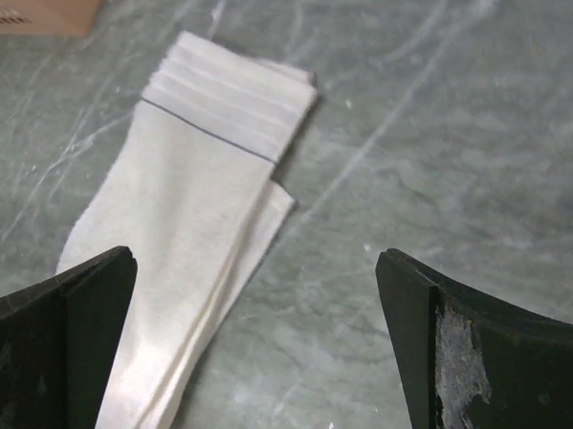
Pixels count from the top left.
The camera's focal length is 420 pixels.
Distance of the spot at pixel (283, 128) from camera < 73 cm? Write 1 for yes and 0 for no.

1

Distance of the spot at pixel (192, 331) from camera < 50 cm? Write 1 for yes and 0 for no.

1

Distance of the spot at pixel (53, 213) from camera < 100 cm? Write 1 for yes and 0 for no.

1

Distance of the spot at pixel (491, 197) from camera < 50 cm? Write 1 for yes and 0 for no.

1

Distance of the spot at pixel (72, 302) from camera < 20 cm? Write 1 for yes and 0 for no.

1

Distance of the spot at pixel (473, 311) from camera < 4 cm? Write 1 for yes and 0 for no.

0

